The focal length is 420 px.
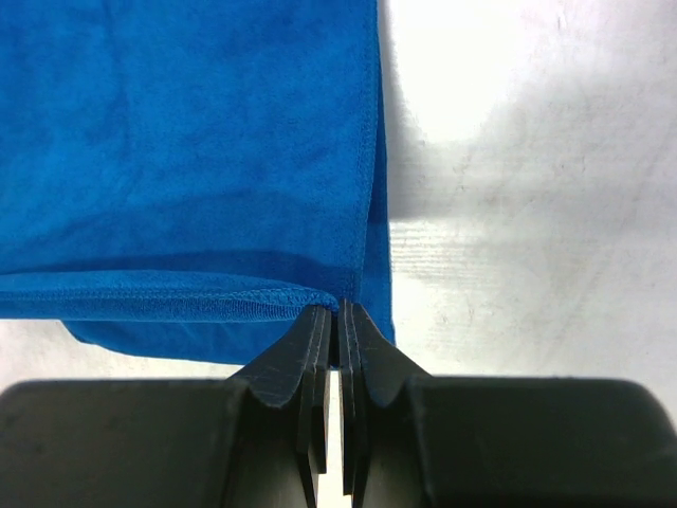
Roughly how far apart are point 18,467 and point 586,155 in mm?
215

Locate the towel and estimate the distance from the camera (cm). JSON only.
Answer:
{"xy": [190, 138], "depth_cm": 26.0}

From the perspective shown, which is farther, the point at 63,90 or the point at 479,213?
the point at 63,90

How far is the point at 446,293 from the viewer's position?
0.230 metres

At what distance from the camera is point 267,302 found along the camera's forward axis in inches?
6.52

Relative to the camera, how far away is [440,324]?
0.237 m

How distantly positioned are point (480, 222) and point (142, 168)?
0.716ft

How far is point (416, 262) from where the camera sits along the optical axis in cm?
23.0

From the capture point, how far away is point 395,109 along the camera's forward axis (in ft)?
0.685

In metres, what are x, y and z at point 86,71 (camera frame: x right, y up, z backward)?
(-0.167, 0.121, -0.274)

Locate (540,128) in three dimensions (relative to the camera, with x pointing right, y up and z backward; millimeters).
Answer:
(93, 57, -189)

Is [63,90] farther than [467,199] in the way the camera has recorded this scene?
Yes

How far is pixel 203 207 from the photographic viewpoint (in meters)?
0.265

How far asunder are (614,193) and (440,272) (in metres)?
0.088

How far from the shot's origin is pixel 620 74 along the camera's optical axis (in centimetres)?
17.3

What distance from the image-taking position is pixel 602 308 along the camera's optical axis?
204 millimetres

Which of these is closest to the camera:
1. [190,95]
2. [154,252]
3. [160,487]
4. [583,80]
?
[160,487]

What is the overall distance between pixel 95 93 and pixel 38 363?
0.272 metres
